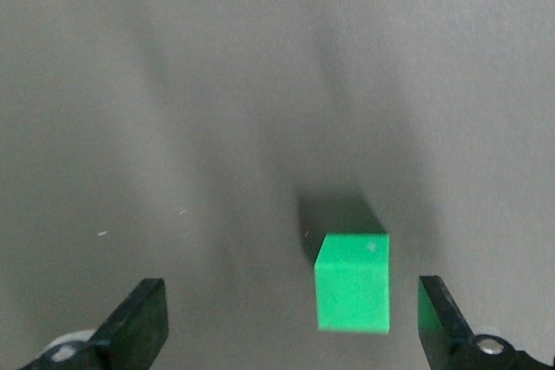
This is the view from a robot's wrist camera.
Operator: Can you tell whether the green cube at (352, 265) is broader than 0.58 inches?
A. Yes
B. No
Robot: A
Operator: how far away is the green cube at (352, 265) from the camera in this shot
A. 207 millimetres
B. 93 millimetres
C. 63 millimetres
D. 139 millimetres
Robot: A
